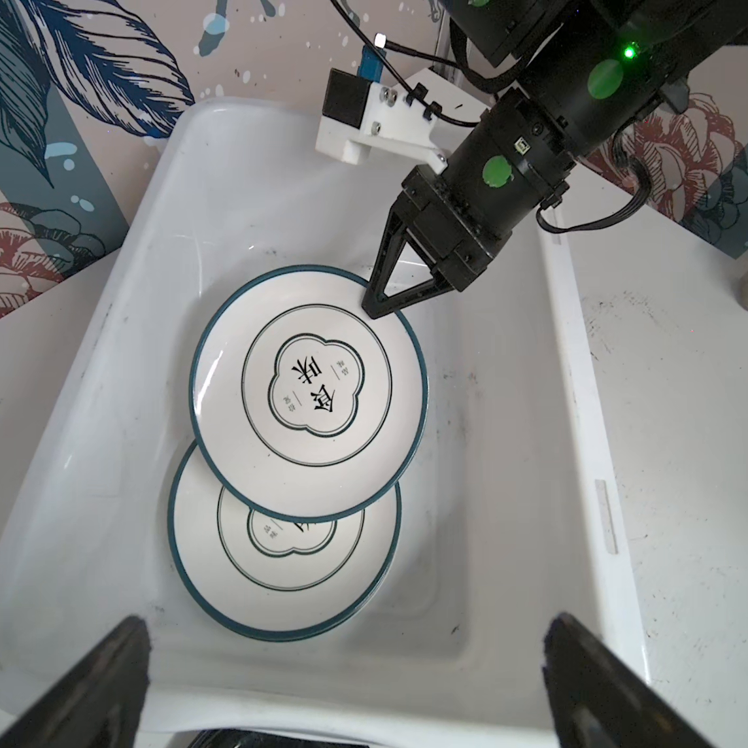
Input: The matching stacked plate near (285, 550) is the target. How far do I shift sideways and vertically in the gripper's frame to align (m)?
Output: It's 0.044 metres to the left and 0.173 metres down.
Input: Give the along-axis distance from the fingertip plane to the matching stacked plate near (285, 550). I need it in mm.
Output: Around 190 millimetres to go.
